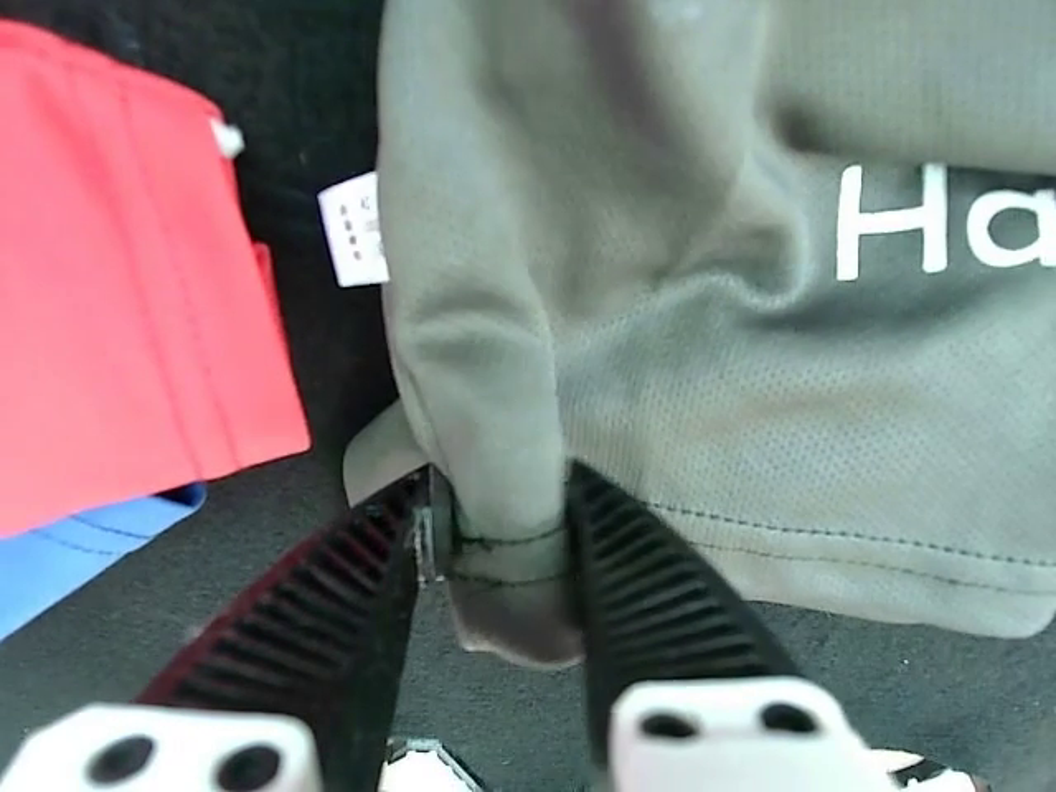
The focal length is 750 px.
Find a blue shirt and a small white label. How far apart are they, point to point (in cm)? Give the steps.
Blue shirt: pixel (83, 553), depth ≈ 12.8 cm
Small white label: pixel (352, 228), depth ≈ 12.9 cm
Gap in the image plane ≈ 7.2 cm
Depth gap = 12.9 - 12.8 = 0.1 cm
Straight-line distance = √(gap in the image plane² + depth gap²) = √(7.2² + 0.1²) = 7.2 cm
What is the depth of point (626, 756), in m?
0.072
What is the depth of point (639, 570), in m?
0.100
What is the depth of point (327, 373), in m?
0.150
